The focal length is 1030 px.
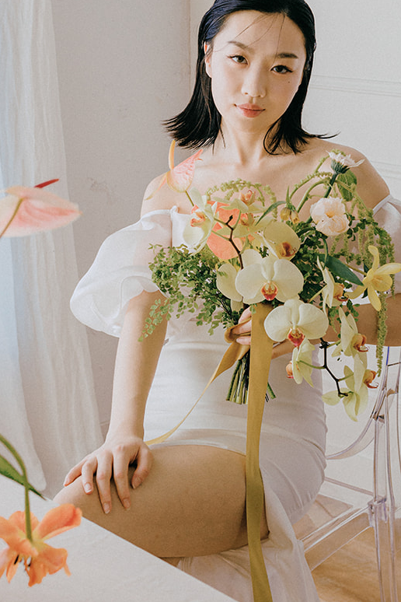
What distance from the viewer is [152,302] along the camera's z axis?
76.4 inches

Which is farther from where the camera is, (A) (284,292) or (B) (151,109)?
(B) (151,109)

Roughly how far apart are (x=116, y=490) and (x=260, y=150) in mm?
759

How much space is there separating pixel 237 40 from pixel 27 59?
1.12 m

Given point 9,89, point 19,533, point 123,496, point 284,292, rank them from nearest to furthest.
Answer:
1. point 19,533
2. point 284,292
3. point 123,496
4. point 9,89

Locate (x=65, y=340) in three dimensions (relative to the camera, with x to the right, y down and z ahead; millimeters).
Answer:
(-399, 116, 3028)

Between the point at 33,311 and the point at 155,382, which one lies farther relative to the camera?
the point at 33,311

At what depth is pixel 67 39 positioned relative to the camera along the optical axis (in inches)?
120

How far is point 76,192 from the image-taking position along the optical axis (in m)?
3.18

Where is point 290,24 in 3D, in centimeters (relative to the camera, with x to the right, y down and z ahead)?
(16, -50, 187)

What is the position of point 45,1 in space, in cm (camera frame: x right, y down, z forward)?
(-43, -83, 282)

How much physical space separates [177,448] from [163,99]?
73.2 inches

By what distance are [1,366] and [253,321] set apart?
1690mm

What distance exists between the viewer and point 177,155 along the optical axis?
328cm

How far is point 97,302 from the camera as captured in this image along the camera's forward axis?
1.98m

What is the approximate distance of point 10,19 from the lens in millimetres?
2803

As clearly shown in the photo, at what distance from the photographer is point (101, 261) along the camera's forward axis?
1.98 meters

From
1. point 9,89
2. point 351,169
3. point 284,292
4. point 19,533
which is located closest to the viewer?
point 19,533

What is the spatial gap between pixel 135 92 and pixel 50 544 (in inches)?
88.3

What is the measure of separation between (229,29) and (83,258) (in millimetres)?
1440

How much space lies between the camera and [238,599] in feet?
5.26

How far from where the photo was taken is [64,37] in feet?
9.97

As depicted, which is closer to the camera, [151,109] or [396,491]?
[396,491]
